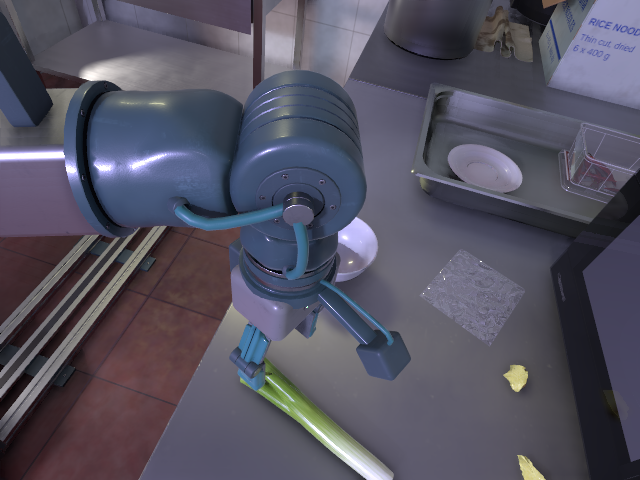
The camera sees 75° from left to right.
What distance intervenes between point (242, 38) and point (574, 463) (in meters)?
2.27

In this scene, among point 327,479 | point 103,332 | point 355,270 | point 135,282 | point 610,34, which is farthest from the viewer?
point 135,282

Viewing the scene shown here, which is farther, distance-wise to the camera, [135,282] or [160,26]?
[160,26]

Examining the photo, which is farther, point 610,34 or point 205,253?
point 205,253

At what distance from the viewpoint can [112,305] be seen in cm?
138.5

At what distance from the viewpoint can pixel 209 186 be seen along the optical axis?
198 millimetres

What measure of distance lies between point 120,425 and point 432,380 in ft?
3.33

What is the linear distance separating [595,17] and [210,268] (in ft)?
4.41

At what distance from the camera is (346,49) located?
81.50 inches

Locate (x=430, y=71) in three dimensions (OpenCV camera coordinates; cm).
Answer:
(28.1, -42.8, 105.2)

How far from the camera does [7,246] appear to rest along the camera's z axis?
58.91 inches

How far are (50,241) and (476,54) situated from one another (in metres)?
1.57

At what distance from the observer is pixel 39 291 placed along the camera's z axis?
4.449 ft

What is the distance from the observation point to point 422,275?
0.61 metres

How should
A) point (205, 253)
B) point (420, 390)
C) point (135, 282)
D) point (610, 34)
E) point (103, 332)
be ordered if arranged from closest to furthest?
1. point (420, 390)
2. point (610, 34)
3. point (103, 332)
4. point (135, 282)
5. point (205, 253)

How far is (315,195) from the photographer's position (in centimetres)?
20.0

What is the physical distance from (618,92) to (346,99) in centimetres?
113.7

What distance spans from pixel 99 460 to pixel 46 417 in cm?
20.4

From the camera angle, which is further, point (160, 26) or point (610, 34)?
point (160, 26)

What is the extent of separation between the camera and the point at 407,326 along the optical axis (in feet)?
1.82

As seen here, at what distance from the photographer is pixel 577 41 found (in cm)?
98.8

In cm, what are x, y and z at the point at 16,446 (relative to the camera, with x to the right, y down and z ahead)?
(-80.4, 54.7, 109.6)

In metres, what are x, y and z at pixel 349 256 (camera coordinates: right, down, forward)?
(0.043, 0.024, 0.605)
